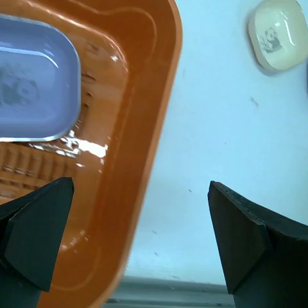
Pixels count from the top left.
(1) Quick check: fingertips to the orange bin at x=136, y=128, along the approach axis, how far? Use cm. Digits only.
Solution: 14.8
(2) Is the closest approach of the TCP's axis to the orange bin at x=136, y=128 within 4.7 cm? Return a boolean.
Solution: False
